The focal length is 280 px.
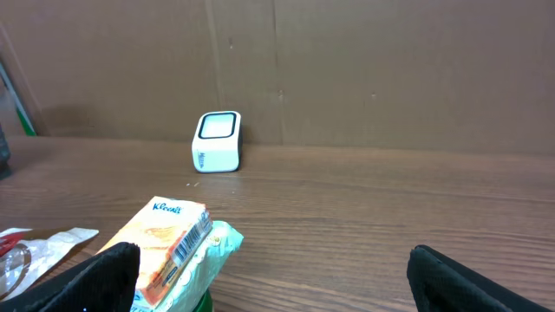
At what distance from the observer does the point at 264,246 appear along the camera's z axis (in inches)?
14.24

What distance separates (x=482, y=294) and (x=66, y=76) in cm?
96.6

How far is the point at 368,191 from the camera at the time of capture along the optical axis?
18.08 inches

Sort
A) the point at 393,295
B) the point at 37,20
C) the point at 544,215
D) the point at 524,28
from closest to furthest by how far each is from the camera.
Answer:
the point at 393,295
the point at 544,215
the point at 524,28
the point at 37,20

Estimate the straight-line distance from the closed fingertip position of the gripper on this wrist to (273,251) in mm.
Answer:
272

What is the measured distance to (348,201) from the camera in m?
0.438

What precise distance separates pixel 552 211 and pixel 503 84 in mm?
231

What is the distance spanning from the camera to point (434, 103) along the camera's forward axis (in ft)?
1.763

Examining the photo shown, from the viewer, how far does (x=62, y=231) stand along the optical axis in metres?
0.395

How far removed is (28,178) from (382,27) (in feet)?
2.548

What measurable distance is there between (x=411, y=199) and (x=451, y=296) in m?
0.396

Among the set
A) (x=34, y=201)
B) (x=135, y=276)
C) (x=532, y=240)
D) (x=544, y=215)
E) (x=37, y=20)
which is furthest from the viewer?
(x=37, y=20)

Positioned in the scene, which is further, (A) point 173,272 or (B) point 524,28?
(B) point 524,28

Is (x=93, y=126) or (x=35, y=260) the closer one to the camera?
(x=35, y=260)

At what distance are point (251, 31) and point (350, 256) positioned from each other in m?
0.464

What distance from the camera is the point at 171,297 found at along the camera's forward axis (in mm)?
173

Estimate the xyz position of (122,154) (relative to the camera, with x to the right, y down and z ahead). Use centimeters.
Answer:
(-37.0, -0.1, 68.0)

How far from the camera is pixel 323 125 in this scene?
0.617m

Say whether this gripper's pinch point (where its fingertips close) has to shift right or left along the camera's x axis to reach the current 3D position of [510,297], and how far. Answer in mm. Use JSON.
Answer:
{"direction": "right", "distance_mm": 51}

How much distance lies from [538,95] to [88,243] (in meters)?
0.762

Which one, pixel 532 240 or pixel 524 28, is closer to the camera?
pixel 532 240

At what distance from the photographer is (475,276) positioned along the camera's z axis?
0.070 m

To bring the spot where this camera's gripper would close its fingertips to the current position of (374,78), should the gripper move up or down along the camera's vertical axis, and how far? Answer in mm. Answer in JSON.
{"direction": "up", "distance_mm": 184}

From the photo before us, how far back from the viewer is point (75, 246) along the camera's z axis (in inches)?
15.12

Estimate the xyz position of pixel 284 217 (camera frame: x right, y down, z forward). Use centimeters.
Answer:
(1.3, 9.3, 41.3)

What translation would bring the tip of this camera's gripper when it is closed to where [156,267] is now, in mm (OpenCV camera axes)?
(-72, 34, 76)

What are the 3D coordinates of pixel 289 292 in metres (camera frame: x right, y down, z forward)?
(0.015, 0.146, 0.297)
